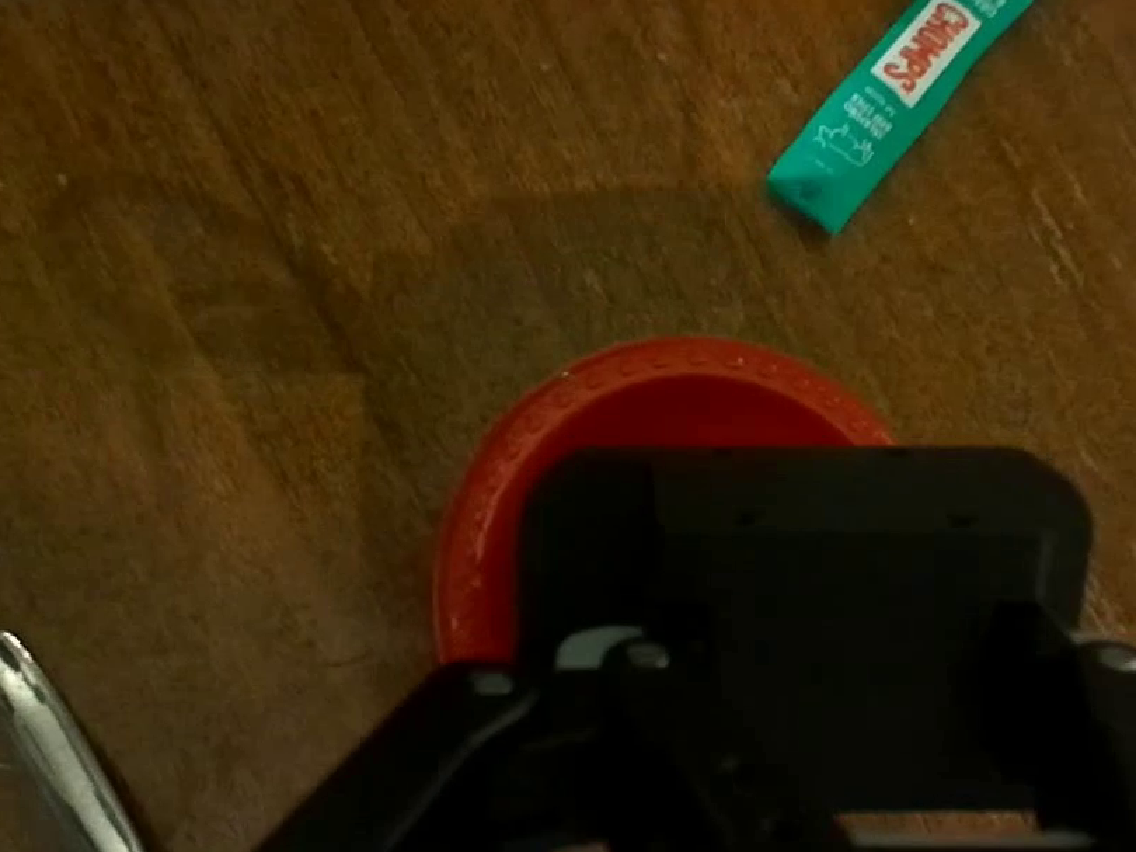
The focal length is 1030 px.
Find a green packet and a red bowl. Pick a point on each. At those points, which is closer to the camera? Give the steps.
Green packet: pixel (896, 89), depth ≈ 37.1 cm
Red bowl: pixel (685, 390), depth ≈ 30.1 cm
Depths: 30.1 < 37.1
Answer: red bowl
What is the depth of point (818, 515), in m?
0.14
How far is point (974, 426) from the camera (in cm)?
36.8
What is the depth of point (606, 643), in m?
0.14
